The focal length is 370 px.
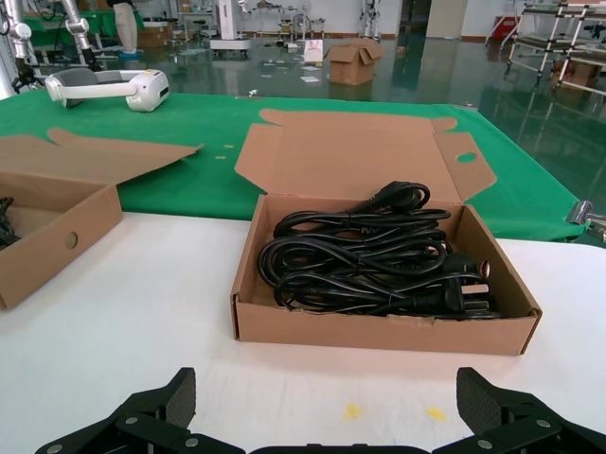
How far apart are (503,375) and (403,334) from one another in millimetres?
86

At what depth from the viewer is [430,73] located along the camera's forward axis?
14.840 ft

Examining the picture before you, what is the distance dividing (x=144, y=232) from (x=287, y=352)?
10.00 inches

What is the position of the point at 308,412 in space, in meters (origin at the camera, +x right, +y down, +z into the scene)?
(0.002, 0.132, 0.265)

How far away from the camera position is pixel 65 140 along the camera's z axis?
0.659 metres

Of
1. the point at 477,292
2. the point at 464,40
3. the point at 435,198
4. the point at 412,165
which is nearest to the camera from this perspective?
the point at 477,292

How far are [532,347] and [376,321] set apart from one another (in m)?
0.148

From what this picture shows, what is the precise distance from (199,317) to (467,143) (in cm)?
42.2

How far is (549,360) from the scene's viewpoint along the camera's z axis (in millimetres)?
309

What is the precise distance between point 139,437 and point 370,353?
0.243 m

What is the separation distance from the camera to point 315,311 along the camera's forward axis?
296mm

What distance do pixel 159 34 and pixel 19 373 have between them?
6417mm

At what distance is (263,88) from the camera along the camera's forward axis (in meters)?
3.980

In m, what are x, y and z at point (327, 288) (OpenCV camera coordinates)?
(0.020, 0.053, 0.325)

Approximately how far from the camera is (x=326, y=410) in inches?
10.51

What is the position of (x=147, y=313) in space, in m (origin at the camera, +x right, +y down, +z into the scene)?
(-0.146, 0.079, 0.343)

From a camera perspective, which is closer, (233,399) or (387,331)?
(233,399)

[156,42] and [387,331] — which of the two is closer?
[387,331]

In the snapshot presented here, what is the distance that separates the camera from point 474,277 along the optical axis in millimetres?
318

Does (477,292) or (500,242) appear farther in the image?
(500,242)

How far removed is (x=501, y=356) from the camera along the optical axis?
1.020 feet

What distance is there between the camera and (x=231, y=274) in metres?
0.393

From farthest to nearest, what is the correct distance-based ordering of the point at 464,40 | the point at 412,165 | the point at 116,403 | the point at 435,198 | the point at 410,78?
the point at 464,40
the point at 410,78
the point at 412,165
the point at 435,198
the point at 116,403
